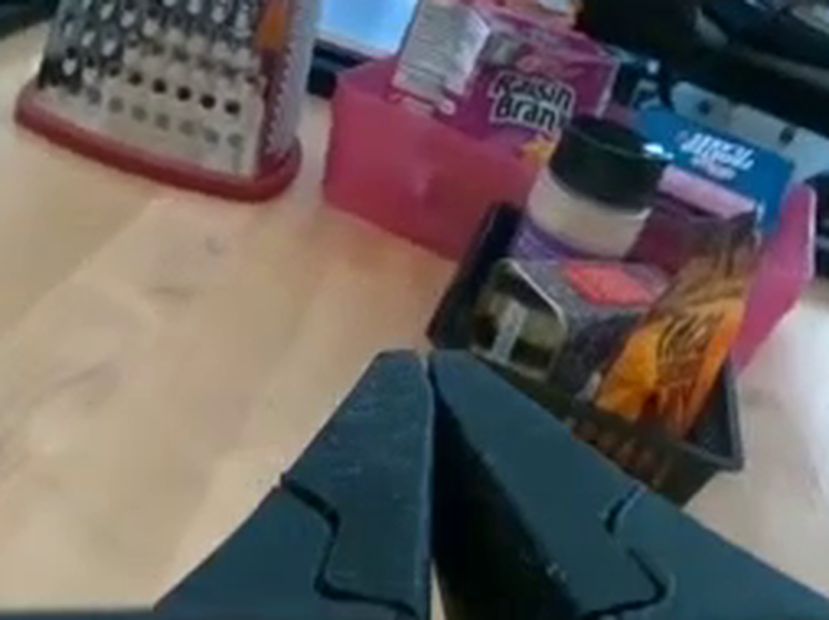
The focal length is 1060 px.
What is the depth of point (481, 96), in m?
0.540
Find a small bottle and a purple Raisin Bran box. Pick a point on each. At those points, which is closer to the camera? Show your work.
Small bottle: pixel (595, 187), depth ≈ 41.8 cm
Purple Raisin Bran box: pixel (500, 73), depth ≈ 53.4 cm
Depths: 41.8 < 53.4
Answer: small bottle
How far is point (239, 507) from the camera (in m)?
0.336
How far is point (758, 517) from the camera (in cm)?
41.5
